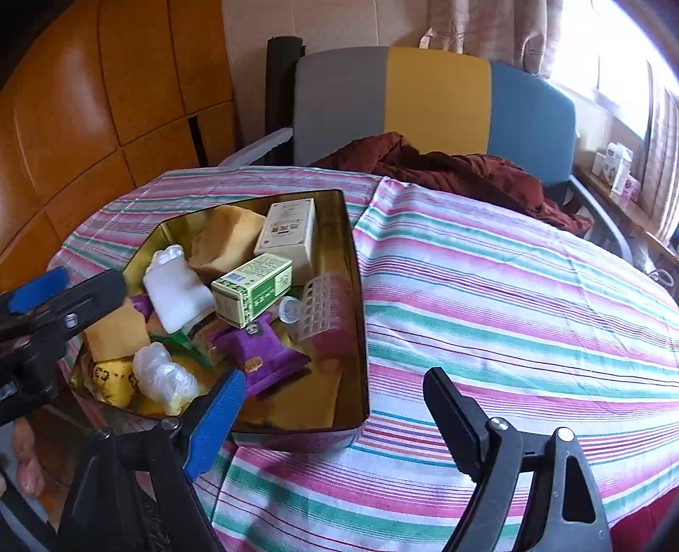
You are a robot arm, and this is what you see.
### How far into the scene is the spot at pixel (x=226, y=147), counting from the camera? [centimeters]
117.0

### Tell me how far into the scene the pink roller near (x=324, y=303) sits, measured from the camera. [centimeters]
20.5

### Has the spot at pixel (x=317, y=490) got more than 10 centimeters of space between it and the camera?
Yes.

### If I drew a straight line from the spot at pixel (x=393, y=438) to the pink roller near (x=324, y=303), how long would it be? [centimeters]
11.6

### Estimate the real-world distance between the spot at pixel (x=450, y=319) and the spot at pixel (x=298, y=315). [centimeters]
14.4

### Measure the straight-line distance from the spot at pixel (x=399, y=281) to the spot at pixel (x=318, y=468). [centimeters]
19.6

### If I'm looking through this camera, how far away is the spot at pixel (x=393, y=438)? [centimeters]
16.5

